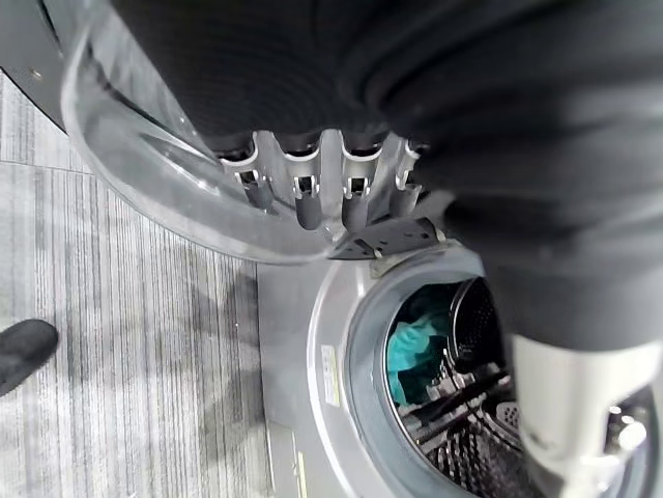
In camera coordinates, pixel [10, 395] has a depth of 45.6 centimetres.
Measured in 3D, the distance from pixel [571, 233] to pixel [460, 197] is 2.3 centimetres.
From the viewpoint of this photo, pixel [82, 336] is 51.9 centimetres away.
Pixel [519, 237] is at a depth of 6.8 centimetres.
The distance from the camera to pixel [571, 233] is 6.2 centimetres.
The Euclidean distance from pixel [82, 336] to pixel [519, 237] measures 64.3 centimetres.
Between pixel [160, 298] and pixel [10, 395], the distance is 23.3 centimetres.
